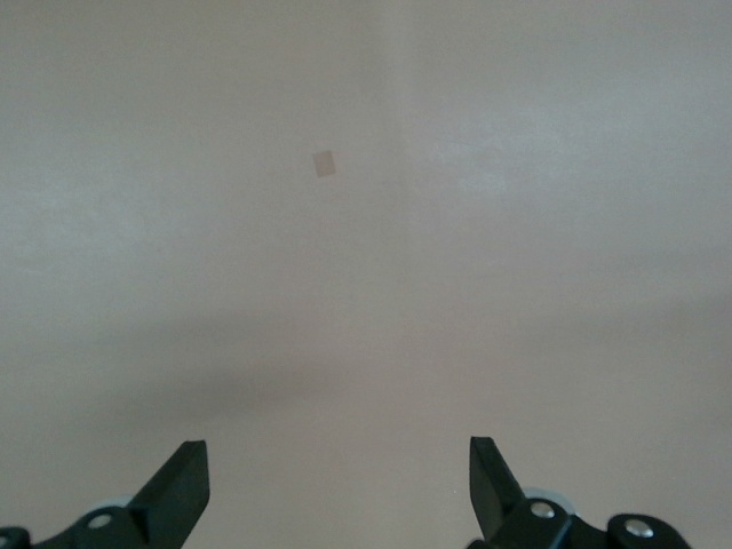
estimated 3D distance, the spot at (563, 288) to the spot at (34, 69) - 71 cm
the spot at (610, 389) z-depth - 60 cm
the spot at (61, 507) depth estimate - 60 cm
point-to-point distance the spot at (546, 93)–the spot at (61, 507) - 84 cm
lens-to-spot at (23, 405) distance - 58 cm
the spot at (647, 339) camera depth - 59 cm
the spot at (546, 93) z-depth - 55 cm
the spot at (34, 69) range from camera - 53 cm
